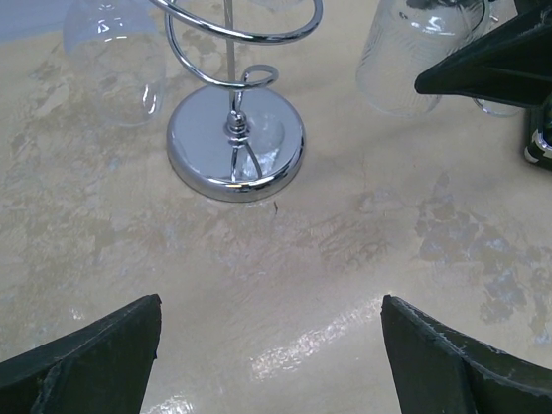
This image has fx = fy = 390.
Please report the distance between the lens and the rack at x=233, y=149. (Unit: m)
0.394 m

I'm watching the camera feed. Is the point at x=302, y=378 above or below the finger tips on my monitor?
below

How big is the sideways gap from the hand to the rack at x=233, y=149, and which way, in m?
0.049 m to the left

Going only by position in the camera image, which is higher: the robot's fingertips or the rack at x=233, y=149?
the rack at x=233, y=149

